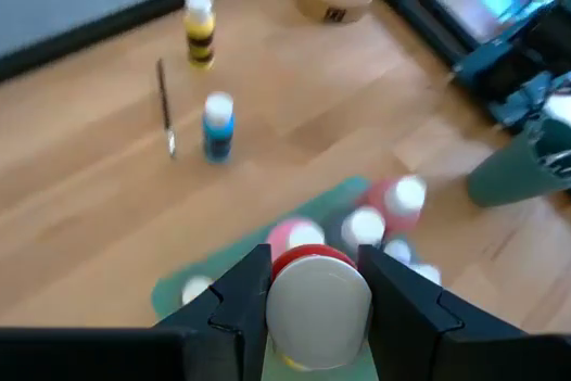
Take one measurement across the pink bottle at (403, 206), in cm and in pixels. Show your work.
Physical size ~ 4.4 cm
Edge pixels: (382, 181), (417, 222)
Size in the image = sqrt((417 - 382)**2 + (222 - 181)**2) = 54 px
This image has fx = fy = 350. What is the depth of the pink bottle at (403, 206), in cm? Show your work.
Distance from the camera = focal length * physical size / size in the image = 350 * 4.4 / 54 = 28.5 cm
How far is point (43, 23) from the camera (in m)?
0.438
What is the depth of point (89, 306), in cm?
35.5
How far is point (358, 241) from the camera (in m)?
0.261
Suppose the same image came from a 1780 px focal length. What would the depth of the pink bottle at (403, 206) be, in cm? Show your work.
Distance from the camera = focal length * physical size / size in the image = 1780 * 4.4 / 54 = 145.0 cm
